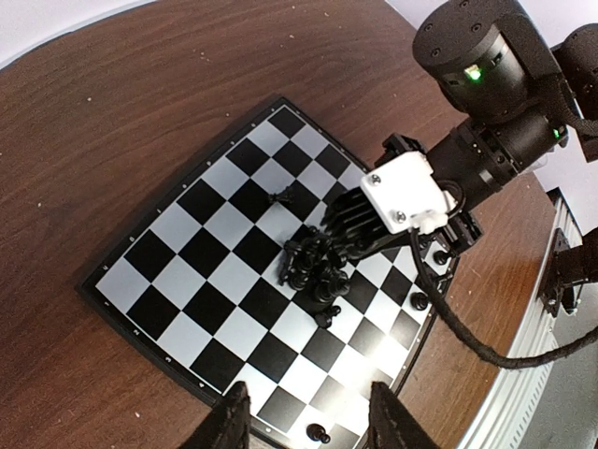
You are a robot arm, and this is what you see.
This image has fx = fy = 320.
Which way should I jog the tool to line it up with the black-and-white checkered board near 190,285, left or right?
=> Left.
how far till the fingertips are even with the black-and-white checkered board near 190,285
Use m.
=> 0.131 m.
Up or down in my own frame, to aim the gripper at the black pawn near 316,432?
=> Down.
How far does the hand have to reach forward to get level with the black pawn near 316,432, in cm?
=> 7.6 cm.
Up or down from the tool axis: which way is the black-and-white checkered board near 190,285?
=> Down.
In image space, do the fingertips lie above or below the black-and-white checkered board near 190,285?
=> Below.
